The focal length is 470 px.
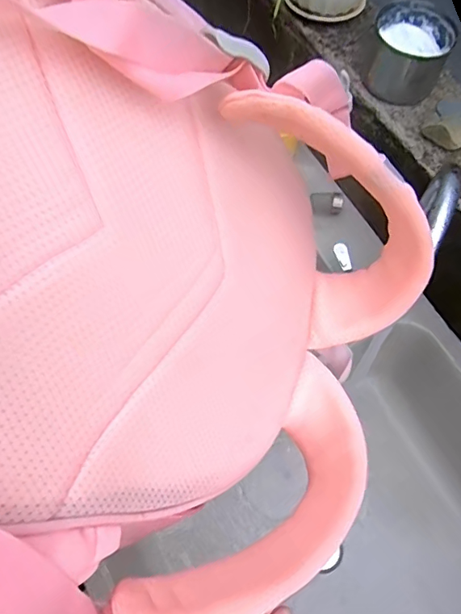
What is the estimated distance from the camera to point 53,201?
8.79 inches

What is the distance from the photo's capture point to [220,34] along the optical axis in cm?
24.7

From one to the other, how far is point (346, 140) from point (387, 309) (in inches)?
5.80

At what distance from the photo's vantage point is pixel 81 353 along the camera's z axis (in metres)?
0.231

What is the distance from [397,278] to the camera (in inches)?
14.18

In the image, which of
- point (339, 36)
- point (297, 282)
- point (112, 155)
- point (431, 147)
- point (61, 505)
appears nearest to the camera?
point (61, 505)

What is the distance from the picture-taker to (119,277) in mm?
243

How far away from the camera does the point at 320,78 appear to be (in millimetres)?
259

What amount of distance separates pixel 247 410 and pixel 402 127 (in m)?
0.478

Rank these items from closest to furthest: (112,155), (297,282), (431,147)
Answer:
(112,155), (297,282), (431,147)

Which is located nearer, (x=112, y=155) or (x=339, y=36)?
(x=112, y=155)

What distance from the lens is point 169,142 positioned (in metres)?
0.267

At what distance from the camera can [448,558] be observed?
724 mm

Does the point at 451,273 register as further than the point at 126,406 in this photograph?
Yes

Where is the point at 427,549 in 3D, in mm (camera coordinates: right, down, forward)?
(325, 401, 748)

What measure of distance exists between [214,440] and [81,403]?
102 mm

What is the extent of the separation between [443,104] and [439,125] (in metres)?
0.066

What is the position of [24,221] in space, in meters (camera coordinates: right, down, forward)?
(-0.093, -0.038, 0.214)

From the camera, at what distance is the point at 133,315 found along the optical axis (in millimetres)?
252

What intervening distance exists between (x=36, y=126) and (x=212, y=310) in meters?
0.137

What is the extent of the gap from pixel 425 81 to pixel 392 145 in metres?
0.087

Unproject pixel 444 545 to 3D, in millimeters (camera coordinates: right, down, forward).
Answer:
(349, 389, 739)
